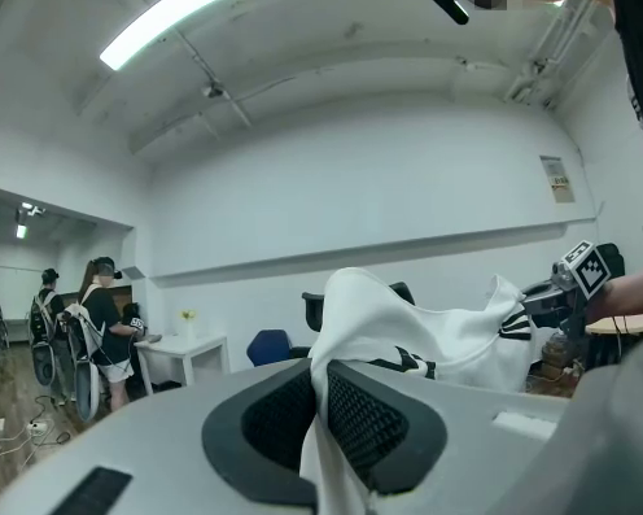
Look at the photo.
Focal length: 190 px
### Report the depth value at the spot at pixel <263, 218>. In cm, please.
182.9 cm.

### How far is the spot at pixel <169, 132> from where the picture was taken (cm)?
178.3 cm.

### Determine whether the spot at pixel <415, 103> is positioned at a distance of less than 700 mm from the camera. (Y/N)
N.

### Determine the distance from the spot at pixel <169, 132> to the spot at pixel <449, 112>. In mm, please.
3189 mm.

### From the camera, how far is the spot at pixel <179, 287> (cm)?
208.7 cm.

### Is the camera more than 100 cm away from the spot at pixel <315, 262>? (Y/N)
Y.

